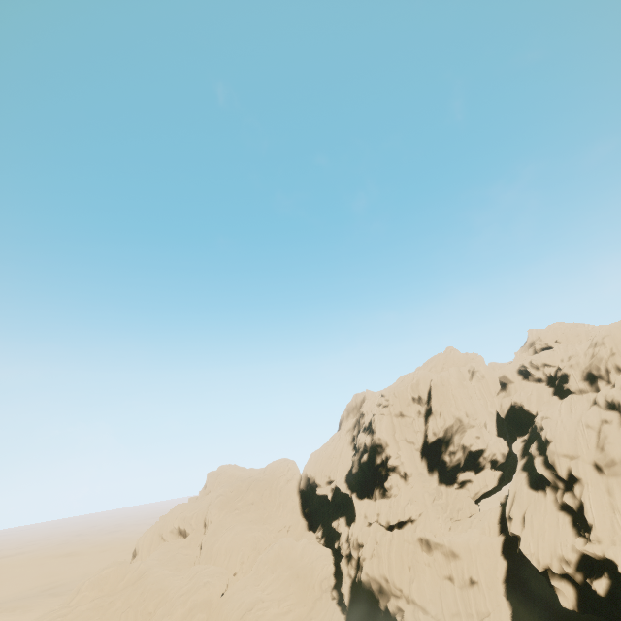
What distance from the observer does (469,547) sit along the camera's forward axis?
39.5 metres

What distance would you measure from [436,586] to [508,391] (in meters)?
36.0

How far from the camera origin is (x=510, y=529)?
3916 centimetres

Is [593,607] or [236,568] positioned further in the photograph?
[236,568]

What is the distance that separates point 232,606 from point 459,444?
139 ft

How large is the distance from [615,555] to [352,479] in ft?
116

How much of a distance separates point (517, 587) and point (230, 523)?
164 ft

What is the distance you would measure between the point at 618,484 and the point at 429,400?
23.8 meters

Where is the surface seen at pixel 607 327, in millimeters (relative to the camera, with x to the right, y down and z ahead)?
(46424, 2651, 48469)

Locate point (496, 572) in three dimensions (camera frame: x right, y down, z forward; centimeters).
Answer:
(2267, 3202, 3788)

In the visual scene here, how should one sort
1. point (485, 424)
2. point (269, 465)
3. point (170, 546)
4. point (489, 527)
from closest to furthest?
point (489, 527) → point (485, 424) → point (170, 546) → point (269, 465)

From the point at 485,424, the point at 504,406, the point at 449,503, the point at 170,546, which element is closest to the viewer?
the point at 449,503

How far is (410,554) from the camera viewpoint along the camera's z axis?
41469 millimetres

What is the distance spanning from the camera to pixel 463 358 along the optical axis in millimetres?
69625

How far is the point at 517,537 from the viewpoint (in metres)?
38.2

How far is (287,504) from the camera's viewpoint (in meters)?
69.1

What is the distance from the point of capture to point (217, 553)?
187ft

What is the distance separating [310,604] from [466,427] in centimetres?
3718

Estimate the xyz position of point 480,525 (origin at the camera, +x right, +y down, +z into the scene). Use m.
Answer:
(23.50, 29.66, 42.84)

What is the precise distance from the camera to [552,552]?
3331 centimetres

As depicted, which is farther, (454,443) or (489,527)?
(454,443)

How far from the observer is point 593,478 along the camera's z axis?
34.5 meters

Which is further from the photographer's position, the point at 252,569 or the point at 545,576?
the point at 252,569
